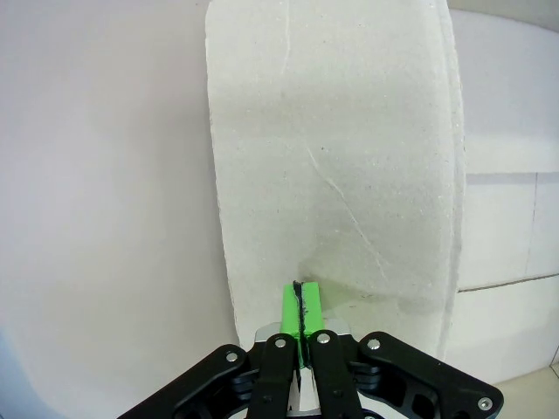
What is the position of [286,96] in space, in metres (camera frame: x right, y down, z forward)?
(0.005, -0.058, 0.152)

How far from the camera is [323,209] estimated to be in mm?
161

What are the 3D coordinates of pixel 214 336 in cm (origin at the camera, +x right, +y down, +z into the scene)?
(-5.2, 10.4, 24.7)

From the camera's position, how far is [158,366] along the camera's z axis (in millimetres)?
263

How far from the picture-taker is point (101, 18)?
0.194 meters

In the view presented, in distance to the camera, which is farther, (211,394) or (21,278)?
(21,278)

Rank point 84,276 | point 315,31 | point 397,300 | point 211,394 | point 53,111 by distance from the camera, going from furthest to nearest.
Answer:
point 84,276
point 53,111
point 397,300
point 315,31
point 211,394

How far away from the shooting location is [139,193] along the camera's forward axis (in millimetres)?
224

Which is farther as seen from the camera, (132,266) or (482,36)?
(132,266)

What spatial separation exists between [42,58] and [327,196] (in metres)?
0.276

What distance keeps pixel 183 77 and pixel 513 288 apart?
315 mm

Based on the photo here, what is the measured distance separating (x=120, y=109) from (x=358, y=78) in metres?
0.173

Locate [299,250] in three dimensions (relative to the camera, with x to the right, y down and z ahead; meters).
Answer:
(0.012, 0.021, 0.169)

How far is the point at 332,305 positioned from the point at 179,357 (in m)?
0.166

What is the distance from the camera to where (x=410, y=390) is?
3.40 inches

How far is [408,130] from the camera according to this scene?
142mm

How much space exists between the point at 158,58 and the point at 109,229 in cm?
13.9

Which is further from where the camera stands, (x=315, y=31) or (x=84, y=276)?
(x=84, y=276)

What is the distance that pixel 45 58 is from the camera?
20.4cm

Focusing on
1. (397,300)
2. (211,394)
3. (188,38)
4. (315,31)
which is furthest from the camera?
(188,38)

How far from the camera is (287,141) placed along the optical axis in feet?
0.516

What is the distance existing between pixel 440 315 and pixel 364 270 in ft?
0.182

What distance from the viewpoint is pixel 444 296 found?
156mm
